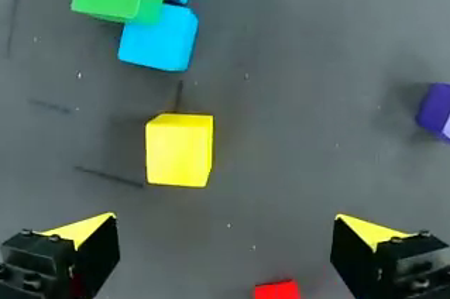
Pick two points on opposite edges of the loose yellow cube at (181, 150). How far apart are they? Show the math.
True size ≈ 3.1 cm
Endpoints: (146, 150), (212, 150)
Apparent size = 212 − 146 = 66 px
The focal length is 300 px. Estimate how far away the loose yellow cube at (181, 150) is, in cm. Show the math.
Depth = focal length × true size ÷ apparent size = 300 × 3.1 ÷ 66 = 14.1 cm
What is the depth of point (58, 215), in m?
0.183
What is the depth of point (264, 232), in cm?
17.7
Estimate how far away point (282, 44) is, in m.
0.159
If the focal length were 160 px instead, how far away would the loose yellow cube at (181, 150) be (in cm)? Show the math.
Depth = focal length × true size ÷ apparent size = 160 × 3.1 ÷ 66 = 7.5 cm
